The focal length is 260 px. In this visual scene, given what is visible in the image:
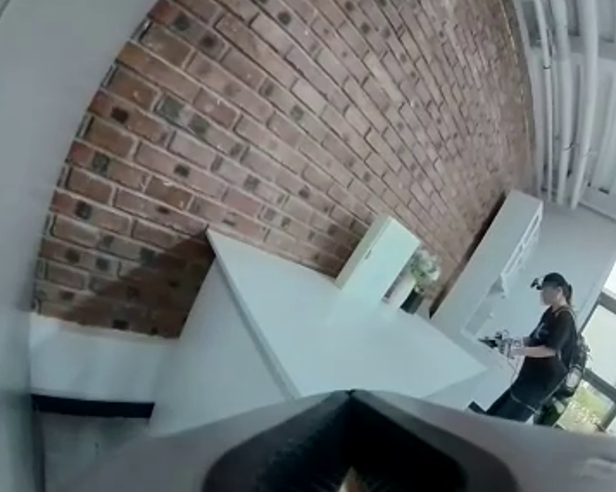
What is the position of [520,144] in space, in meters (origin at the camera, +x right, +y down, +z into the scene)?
(1.632, -0.843, 1.575)

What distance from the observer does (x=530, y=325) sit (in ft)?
6.858

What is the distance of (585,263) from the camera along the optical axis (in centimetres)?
185.0

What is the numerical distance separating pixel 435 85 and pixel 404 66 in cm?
21.2

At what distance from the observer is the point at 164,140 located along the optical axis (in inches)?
22.62

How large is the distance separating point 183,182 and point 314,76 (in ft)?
1.512

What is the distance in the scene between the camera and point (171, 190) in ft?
2.074

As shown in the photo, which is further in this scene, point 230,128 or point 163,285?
point 163,285

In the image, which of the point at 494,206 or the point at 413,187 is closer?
the point at 413,187

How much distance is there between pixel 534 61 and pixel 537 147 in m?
1.002

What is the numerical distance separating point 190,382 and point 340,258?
0.710 metres

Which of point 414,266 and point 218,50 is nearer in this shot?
point 218,50

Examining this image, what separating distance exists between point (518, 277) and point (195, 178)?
10.116ft

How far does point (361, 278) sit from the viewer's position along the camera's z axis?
3.107 ft

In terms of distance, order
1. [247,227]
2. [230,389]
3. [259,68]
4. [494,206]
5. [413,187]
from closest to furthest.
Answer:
[230,389] < [259,68] < [247,227] < [413,187] < [494,206]

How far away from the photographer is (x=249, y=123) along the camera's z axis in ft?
2.165

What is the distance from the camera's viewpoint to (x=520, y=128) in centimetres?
147.6

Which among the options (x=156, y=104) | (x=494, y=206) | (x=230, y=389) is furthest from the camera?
(x=494, y=206)

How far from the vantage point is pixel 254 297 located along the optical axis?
495mm

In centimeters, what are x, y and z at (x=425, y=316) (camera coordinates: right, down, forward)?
(85.3, 51.9, 172.4)

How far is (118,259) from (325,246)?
0.678 m

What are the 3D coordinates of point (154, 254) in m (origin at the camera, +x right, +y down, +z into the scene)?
(-0.420, 0.019, 0.672)

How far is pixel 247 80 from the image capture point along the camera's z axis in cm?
60.6
